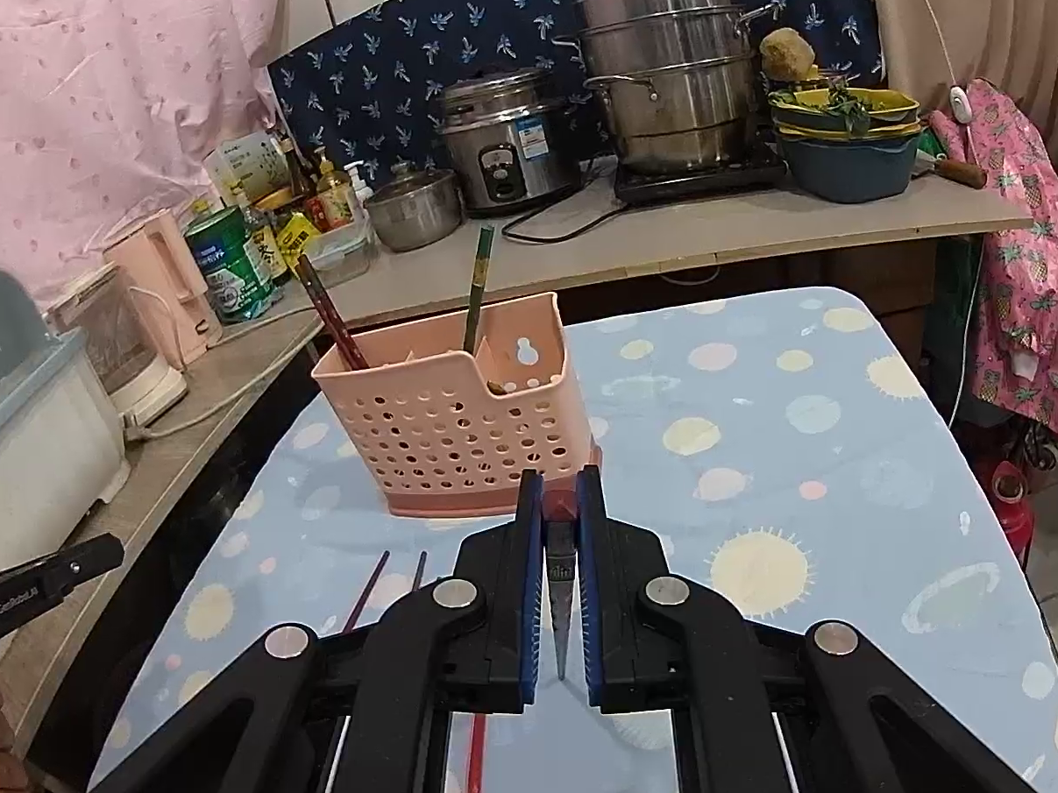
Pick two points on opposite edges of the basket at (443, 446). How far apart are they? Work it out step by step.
Real span ≈ 15.9 cm
Edges: (430, 317), (478, 514)
Span in the image = √((478 - 430)² + (514 - 317)²) = 203 px
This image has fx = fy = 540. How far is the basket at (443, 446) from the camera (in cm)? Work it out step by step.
Distance = focal length × real span / span in the image = 540 × 15.9 / 203 = 42.3 cm
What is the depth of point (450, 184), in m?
0.969
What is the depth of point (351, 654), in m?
0.065
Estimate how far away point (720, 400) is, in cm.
45.5
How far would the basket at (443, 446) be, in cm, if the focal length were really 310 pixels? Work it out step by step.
Distance = focal length × real span / span in the image = 310 × 15.9 / 203 = 24.3 cm
